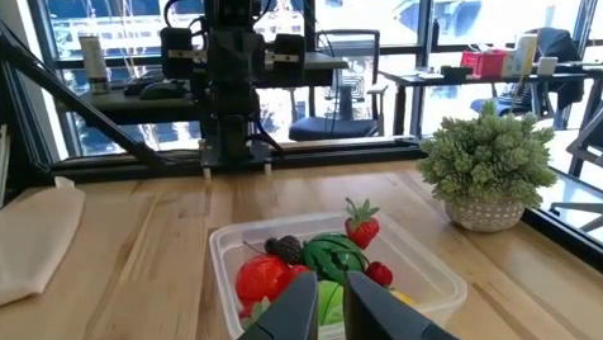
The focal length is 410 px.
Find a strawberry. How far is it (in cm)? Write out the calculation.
Location: (360, 225)
Opposite edges: (346, 223), (378, 223)
Size in the image = 378 - 346 = 32 px
Actual size ≈ 3.1 cm
Distance from the camera = focal length · actual size / size in the image = 410 · 3.1 / 32 = 39.7 cm
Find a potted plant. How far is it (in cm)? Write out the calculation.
Location: (484, 165)
Opposite edges: (444, 199), (534, 128)
Size in the image = √((534 - 444)² + (199 - 128)²) = 115 px
Actual size ≈ 12.9 cm
Distance from the camera = focal length · actual size / size in the image = 410 · 12.9 / 115 = 46.0 cm
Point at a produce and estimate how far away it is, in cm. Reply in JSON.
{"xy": [259, 286], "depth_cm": 36.9}
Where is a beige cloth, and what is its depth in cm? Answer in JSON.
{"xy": [0, 250], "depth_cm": 50.9}
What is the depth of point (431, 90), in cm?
302.0
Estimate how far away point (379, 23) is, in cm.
338.1
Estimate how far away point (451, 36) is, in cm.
348.4
